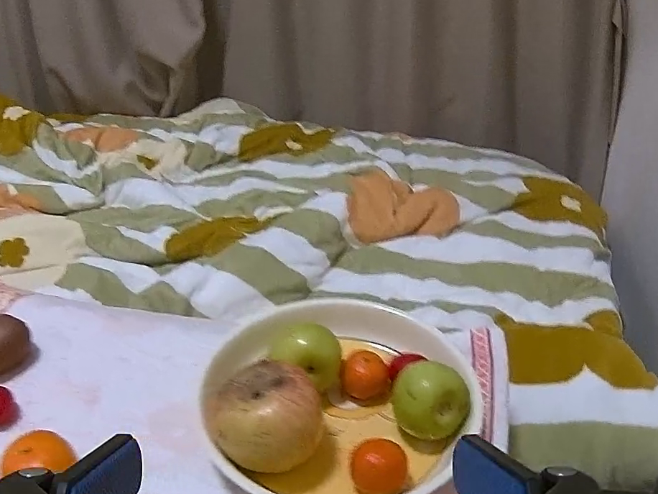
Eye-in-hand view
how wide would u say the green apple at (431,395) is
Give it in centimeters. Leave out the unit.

5.4

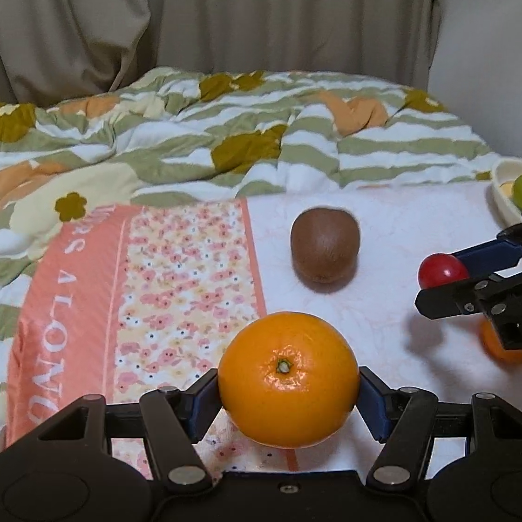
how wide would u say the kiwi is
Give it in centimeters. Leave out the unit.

5.1

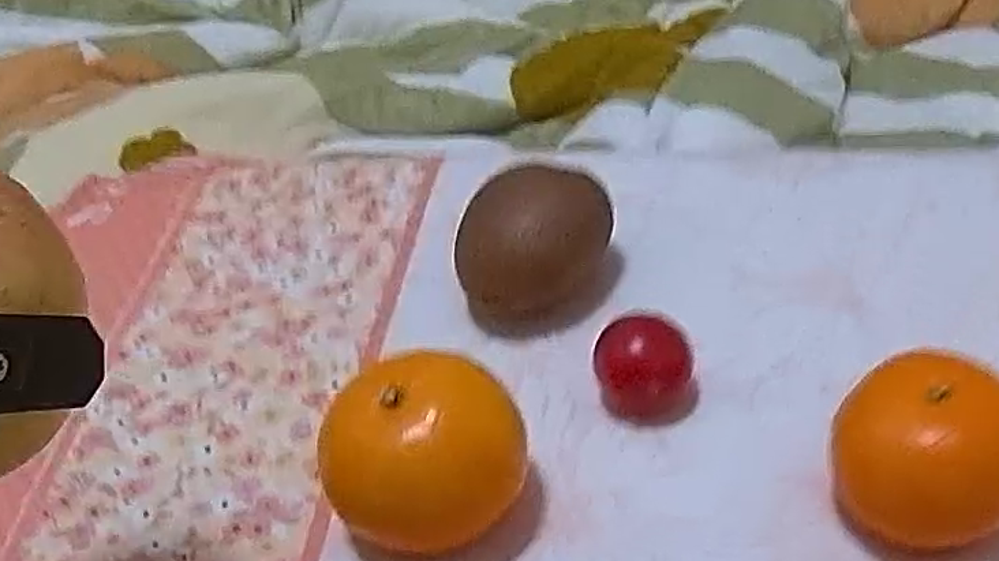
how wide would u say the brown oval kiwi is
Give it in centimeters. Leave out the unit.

5.3

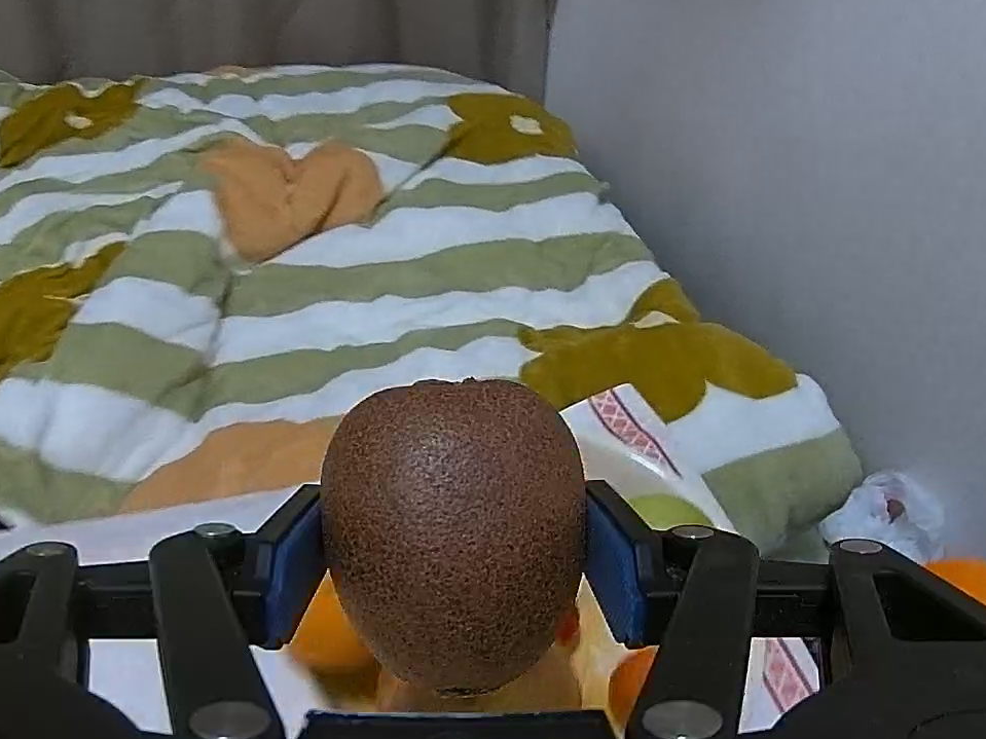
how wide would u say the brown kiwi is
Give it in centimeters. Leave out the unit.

4.5

